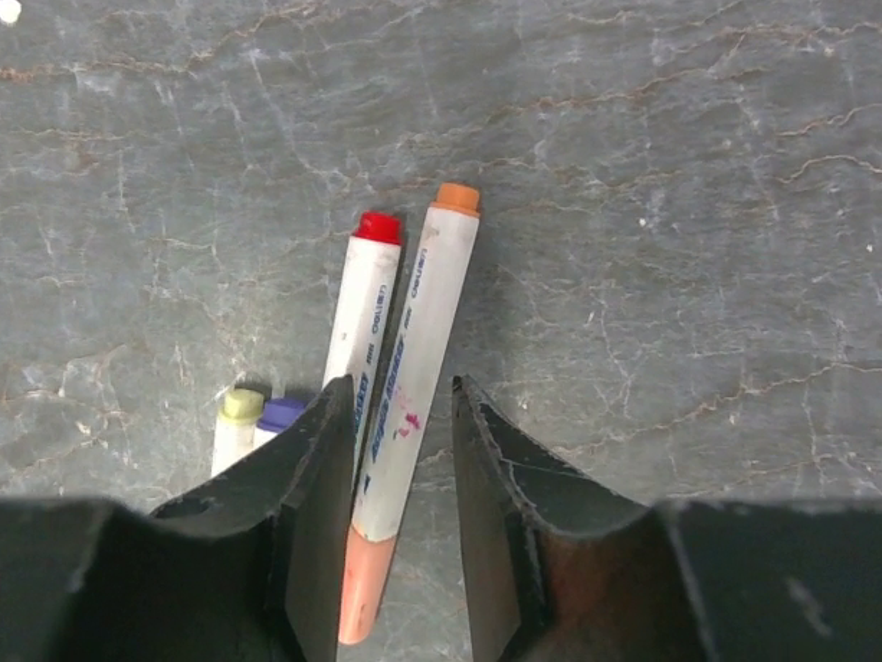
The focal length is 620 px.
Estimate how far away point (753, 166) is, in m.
0.157
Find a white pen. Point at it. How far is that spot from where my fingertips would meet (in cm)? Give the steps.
Where the fingertips would meet: pixel (403, 388), depth: about 15.0 cm
White pen: pixel (452, 216), depth: about 15.2 cm
Ahead = object depth - fingertip depth = 15.2 - 15.0 = 0.2 cm
Right of the fingertips: about 1.2 cm
Down from the fingertips: about -4.2 cm
Straight-line distance = sqrt(ahead^2 + right^2 + down^2) = sqrt(0.2^2 + 1.2^2 + (-4.2)^2) = 4.4 cm
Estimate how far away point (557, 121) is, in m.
0.158
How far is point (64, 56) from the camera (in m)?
0.161
